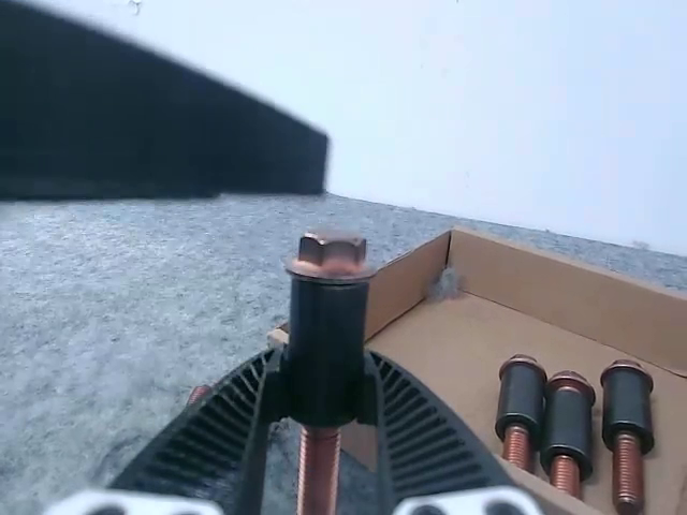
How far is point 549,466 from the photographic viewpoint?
189 millimetres

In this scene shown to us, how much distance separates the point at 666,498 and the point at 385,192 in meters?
0.365

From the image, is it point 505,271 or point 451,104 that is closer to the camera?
point 505,271

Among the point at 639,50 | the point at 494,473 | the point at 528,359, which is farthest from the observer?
the point at 639,50

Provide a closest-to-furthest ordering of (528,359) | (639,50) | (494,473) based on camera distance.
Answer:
(494,473) < (528,359) < (639,50)

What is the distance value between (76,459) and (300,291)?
16.3cm

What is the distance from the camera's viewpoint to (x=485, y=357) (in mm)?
267

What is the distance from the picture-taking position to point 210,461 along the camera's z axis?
8.4 cm

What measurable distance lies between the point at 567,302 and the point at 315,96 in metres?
0.330

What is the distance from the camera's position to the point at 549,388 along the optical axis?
0.722 feet

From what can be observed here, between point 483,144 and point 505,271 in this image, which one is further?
point 483,144

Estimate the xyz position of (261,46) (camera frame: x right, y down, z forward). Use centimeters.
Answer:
(-8.1, -21.6, 50.9)

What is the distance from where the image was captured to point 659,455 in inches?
8.18

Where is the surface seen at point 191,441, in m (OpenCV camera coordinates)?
(-0.026, 0.034, 0.087)

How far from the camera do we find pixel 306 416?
116 millimetres

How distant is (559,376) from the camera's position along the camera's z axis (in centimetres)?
21.7

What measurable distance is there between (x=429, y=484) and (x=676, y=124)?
391 mm

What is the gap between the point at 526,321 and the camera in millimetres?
296

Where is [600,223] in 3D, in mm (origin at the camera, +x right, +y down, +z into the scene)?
(223, -26, 417)

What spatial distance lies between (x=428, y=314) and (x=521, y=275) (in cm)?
6.1

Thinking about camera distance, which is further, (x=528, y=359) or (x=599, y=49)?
(x=599, y=49)

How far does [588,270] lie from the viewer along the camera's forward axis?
268 millimetres

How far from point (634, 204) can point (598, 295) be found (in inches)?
6.88
